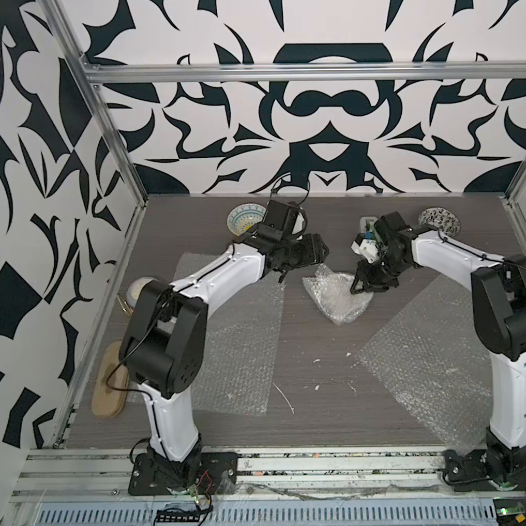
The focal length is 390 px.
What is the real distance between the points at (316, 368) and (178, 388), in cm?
43.8
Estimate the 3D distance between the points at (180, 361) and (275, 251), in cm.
26.6
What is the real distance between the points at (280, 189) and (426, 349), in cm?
65.4
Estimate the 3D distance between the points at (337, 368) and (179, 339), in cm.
48.6
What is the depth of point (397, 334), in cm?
93.1
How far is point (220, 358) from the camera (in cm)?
89.7
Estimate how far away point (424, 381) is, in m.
0.864
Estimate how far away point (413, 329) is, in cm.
94.1
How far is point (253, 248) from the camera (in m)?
0.671
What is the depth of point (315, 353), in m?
0.909
